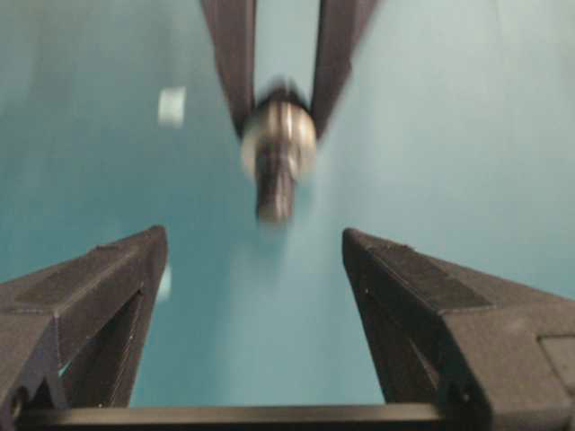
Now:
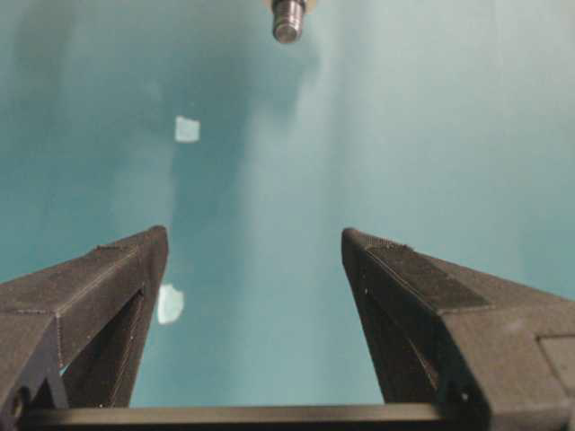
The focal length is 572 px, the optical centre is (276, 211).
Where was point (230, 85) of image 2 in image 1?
[209, 223]
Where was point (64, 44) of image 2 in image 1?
[13, 178]
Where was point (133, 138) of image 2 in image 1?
hidden
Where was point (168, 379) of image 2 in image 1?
out of view
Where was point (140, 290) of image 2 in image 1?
on the gripper
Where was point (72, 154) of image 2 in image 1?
hidden
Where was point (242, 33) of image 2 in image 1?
[223, 158]
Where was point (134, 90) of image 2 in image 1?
[95, 233]
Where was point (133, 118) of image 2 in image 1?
hidden
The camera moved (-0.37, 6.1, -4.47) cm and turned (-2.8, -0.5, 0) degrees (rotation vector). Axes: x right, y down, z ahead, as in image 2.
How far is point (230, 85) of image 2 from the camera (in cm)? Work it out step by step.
Same point in image 1: (209, 223)
Lens distortion: small
Corrected for the turn = (209, 223) rotated by (2.8, 0.5, 0) degrees = (214, 195)
Parallax in y = 195 - 85 = 110 px
Pixels from centre = 195 - 211 = -16 px
Depth = (focal length * move down - pixels from centre * move ahead) / parallax = (572 * 6.1 - (-16) * (-4.47)) / 110 = (3489.2 - 71.52) / 110 = 3417.68 / 110 = 31.1 cm
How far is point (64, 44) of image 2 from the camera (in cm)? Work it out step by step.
Same point in image 1: (13, 178)
Lens distortion: small
Corrected for the turn = (13, 178) rotated by (2.8, 0.5, 0) degrees = (18, 150)
Parallax in y = 150 - 44 = 106 px
Pixels from centre = 150 - 211 = -61 px
Depth = (focal length * move down - pixels from centre * move ahead) / parallax = (572 * 6.1 - (-61) * (-4.47)) / 106 = (3489.2 - 272.67) / 106 = 3216.53 / 106 = 30.3 cm
